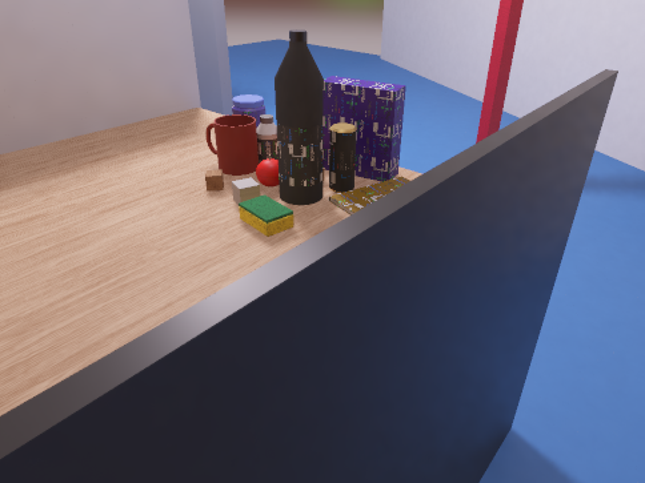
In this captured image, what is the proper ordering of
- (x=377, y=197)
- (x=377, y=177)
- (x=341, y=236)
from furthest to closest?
(x=377, y=177) → (x=377, y=197) → (x=341, y=236)

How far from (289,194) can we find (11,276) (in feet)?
1.548

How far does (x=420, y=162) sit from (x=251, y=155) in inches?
76.28

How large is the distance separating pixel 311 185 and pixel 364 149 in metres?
0.177

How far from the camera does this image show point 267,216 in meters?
0.852

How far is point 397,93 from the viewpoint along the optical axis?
97.3cm

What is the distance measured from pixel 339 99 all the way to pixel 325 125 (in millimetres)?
69

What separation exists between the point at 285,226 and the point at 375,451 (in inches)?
18.53

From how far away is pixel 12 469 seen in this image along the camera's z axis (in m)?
0.181

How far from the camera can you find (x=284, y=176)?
0.946 metres

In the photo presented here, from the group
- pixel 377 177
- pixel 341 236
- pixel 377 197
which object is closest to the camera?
pixel 341 236

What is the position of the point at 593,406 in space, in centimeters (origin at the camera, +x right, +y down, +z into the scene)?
(74.0, 45.0, 130.3)

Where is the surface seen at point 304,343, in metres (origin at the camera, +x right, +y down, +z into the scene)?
(-0.011, 0.064, 0.309)

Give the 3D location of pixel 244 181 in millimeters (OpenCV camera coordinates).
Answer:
(-151, -117, 960)

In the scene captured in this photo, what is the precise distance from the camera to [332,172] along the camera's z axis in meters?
0.997

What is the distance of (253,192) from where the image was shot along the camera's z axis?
37.36 inches

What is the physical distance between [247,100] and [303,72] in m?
0.329

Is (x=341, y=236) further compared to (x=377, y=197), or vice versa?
(x=377, y=197)

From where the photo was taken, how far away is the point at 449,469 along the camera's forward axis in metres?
0.798

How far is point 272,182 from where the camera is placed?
1014mm

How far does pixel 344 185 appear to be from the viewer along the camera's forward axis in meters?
1.001
